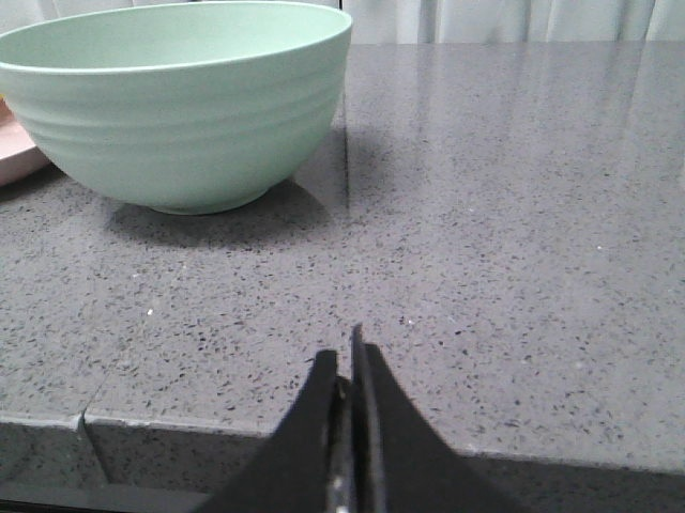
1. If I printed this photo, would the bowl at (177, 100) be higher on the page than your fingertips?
Yes.
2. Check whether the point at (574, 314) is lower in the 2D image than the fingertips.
No.
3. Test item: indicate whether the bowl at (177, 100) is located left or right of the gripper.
Left.
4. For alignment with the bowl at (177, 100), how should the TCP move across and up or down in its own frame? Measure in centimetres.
Left: 7.4 centimetres, up: 4.9 centimetres.
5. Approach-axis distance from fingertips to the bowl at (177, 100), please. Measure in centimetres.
Approx. 13.6 centimetres.
